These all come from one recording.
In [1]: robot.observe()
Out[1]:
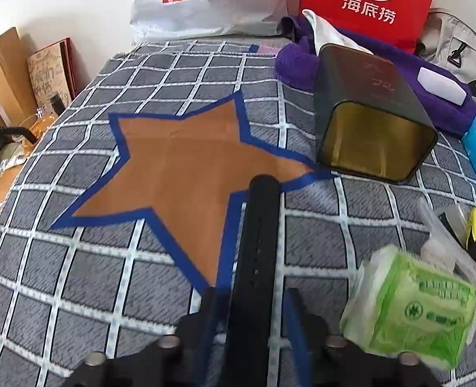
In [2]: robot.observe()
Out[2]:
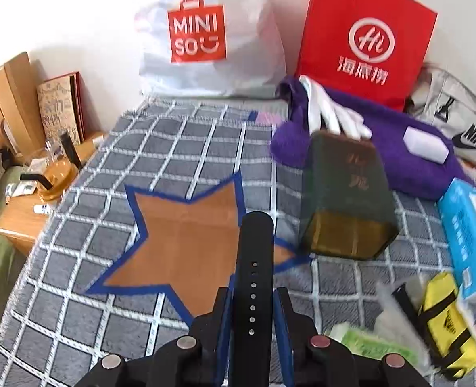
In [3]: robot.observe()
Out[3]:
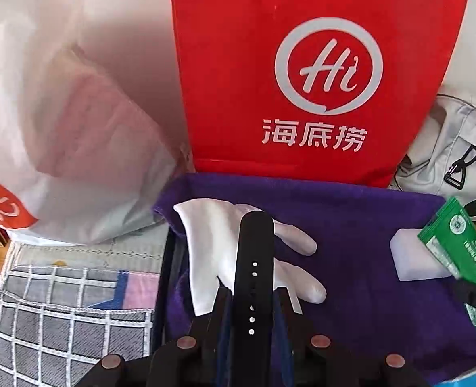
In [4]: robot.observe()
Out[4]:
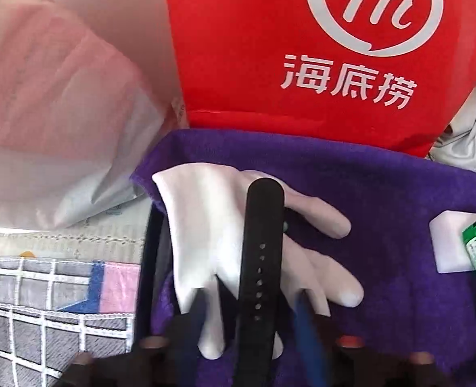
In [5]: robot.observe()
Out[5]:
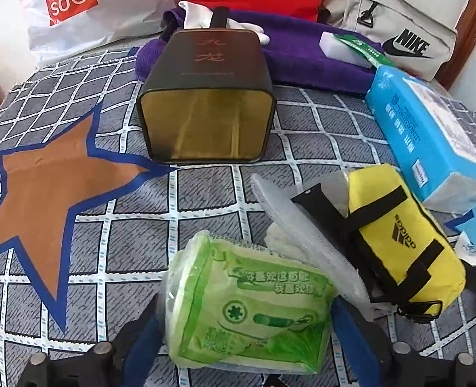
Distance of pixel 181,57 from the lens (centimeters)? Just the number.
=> 14.8
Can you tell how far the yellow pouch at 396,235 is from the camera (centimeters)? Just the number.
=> 13.3
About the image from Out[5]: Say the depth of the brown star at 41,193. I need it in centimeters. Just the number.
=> 14.6
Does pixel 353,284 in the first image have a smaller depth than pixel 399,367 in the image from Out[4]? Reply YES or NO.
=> NO
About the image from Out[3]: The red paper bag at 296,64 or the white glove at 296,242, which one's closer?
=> red paper bag
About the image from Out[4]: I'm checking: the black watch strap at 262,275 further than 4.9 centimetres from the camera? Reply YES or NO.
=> YES
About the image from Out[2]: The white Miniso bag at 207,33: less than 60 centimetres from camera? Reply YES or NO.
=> YES
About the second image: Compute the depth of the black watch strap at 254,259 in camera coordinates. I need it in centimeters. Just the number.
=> 12.8
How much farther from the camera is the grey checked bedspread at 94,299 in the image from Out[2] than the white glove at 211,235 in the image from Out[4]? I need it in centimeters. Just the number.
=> 4.5
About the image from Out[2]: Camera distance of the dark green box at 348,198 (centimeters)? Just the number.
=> 18.5
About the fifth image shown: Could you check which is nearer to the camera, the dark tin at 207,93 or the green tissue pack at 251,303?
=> green tissue pack
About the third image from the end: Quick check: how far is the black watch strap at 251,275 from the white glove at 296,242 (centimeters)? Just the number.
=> 11.5
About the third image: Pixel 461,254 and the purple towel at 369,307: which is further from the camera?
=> purple towel at 369,307
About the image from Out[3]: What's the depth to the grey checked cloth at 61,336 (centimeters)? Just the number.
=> 16.5
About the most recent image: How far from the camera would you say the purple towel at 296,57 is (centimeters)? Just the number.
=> 22.6
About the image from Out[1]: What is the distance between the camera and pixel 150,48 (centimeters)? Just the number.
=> 31.4
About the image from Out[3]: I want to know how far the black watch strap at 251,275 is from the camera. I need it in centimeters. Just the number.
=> 11.5
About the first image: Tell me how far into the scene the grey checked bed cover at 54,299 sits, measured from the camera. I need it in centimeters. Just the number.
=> 10.9
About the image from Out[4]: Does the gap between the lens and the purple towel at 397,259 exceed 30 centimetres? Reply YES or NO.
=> NO
